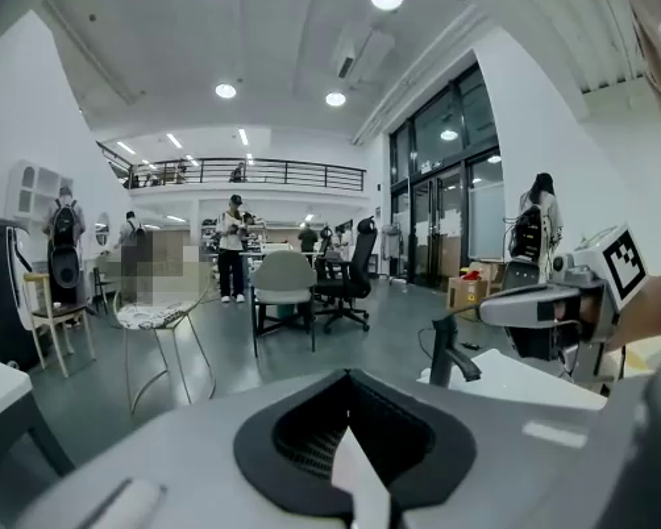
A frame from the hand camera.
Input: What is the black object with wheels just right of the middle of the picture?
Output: It is a black office chair.
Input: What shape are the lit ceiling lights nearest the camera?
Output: Round
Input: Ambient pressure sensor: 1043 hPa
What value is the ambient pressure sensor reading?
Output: The ambient pressure sensor reads 1043 hPa.
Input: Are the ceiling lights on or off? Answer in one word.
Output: On
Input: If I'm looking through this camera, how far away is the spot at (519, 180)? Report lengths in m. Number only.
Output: 1.88
